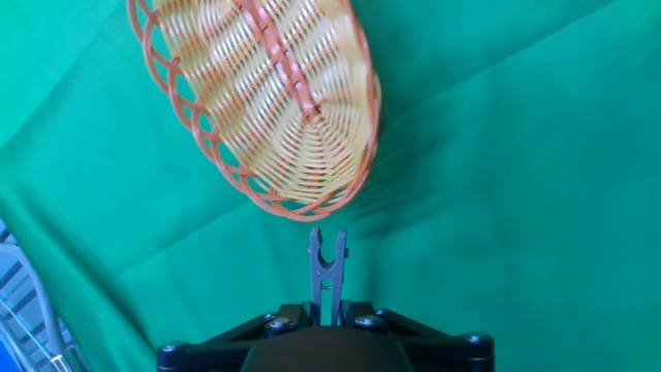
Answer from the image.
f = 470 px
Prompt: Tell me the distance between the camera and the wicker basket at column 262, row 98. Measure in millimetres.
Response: Maybe 322 millimeters.

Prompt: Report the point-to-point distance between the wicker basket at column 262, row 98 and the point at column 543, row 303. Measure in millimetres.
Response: Close to 222 millimeters.

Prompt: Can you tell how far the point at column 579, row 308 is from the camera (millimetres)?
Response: 272 millimeters.

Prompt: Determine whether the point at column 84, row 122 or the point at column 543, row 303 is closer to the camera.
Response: The point at column 543, row 303 is closer to the camera.

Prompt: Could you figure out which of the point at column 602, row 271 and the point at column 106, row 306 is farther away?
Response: The farther one is the point at column 106, row 306.

